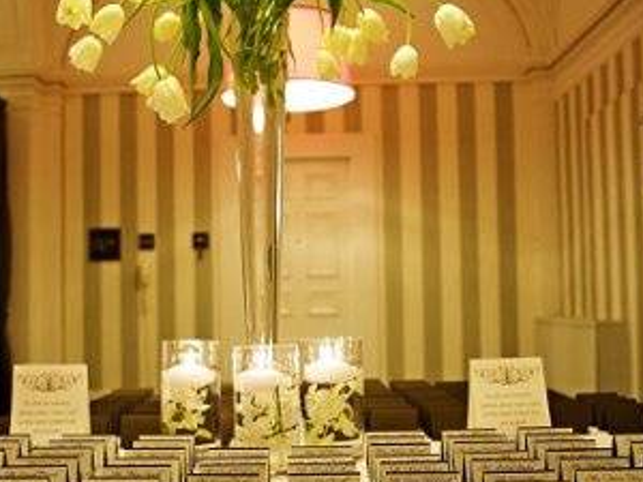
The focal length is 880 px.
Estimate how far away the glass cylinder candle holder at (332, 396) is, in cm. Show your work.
Opposite edges: (331, 337), (335, 442)
Real size ≈ 18.5 cm
Size in pixels = √((335 - 331)² + (442 - 337)²) = 105 px
Distance from the camera = focal length · real size / size in pixels = 880 · 18.5 / 105 = 155.0 cm
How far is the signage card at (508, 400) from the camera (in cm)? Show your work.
Opposite edges: (467, 395), (547, 395)
Real size ≈ 15.6 cm
Size in pixels = 547 - 467 = 80 px
Distance from the camera = focal length · real size / size in pixels = 880 · 15.6 / 80 = 171.6 cm
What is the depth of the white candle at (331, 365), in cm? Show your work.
Opposite edges: (301, 366), (361, 366)
Real size ≈ 10.3 cm
Size in pixels = 361 - 301 = 60 px
Distance from the camera = focal length · real size / size in pixels = 880 · 10.3 / 60 = 151.1 cm
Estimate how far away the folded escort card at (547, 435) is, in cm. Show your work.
Opposite edges: (517, 445), (572, 429)
Real size ≈ 9.8 cm
Size in pixels = √((572 - 517)² + (445 - 429)²) = 57 px
Distance from the camera = focal length · real size / size in pixels = 880 · 9.8 / 57 = 151.3 cm
